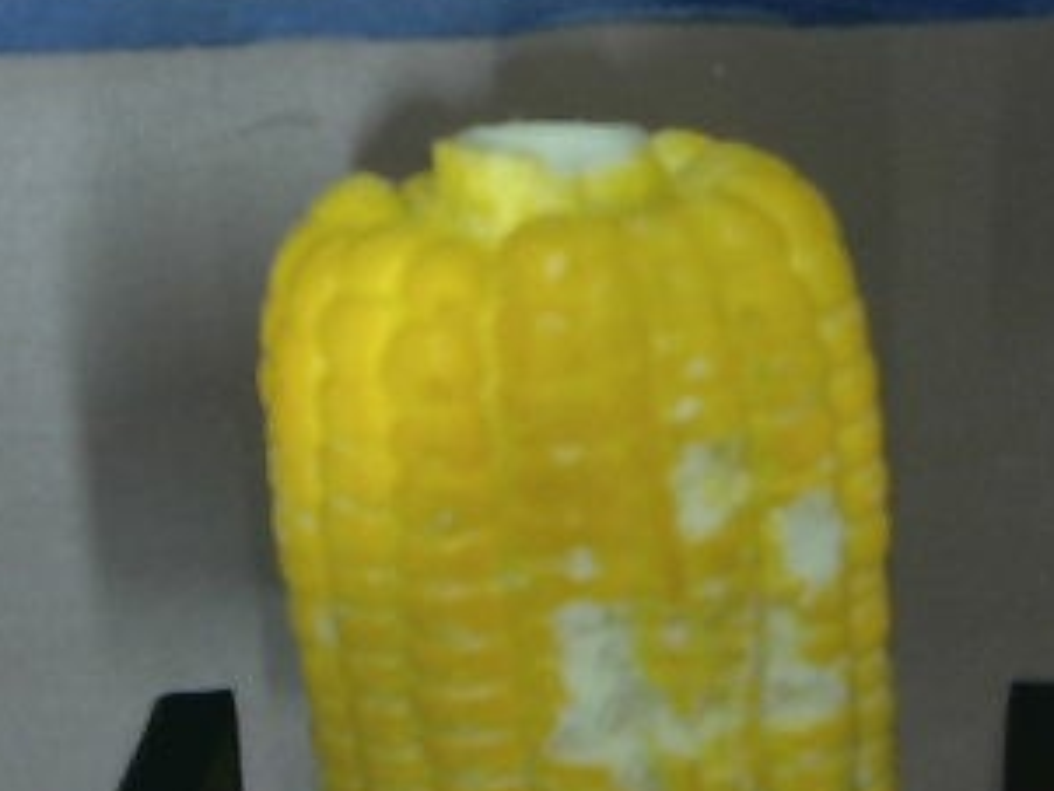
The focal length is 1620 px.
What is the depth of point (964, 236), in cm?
16.0
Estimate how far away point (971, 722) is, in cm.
17.2
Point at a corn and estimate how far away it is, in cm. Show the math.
Location: (569, 379)
Edge pixels: (289, 584), (884, 559)
Span in pixels = √((884 - 289)² + (584 - 559)²) = 596 px
True span ≈ 4.8 cm
Depth = focal length · true span / span in pixels = 1620 · 4.8 / 596 = 13.0 cm
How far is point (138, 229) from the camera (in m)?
0.16
